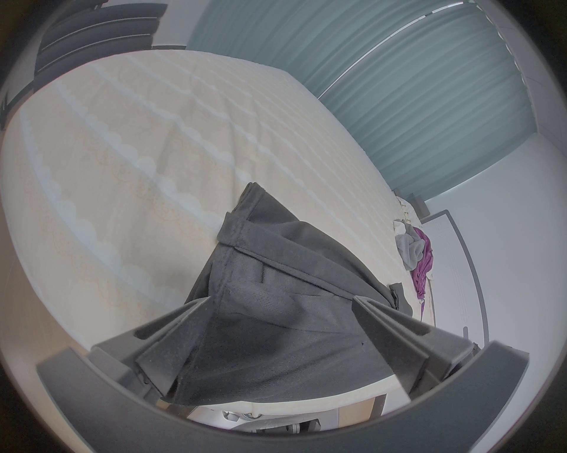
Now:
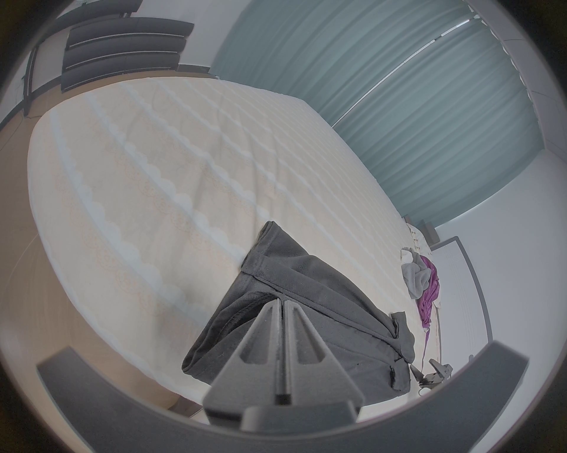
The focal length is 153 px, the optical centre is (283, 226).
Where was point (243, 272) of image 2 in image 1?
[221, 243]
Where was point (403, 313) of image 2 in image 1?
[400, 284]
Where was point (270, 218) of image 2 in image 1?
[252, 180]
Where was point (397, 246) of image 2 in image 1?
[389, 218]
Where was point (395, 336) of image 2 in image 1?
[395, 308]
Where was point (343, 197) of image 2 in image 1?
[333, 165]
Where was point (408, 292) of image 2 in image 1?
[402, 264]
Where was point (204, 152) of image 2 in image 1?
[173, 114]
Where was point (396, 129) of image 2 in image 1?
[384, 101]
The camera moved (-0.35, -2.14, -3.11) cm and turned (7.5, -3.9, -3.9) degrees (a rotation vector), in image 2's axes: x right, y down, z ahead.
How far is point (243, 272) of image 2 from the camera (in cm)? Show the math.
In image 1: (221, 243)
Lens distortion: small
Without the rotation = (221, 243) rotated by (-7.5, 3.9, 3.9) degrees = (230, 259)
Shift in x = 230 − 243 = -13 px
Pixels from centre = 230 − 283 = -53 px
Depth = (focal length × move right − pixels from centre × move ahead) ÷ shift = (153 × (-0.35) − (-53) × (-3.11)) ÷ (-13) = (-53.55 − 164.83) ÷ (-13) = -218.38 ÷ (-13) = 16.8 cm
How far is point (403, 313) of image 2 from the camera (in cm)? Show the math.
In image 1: (400, 284)
Lens distortion: too large to triangulate
Depth by eye ≈ 34.9 cm
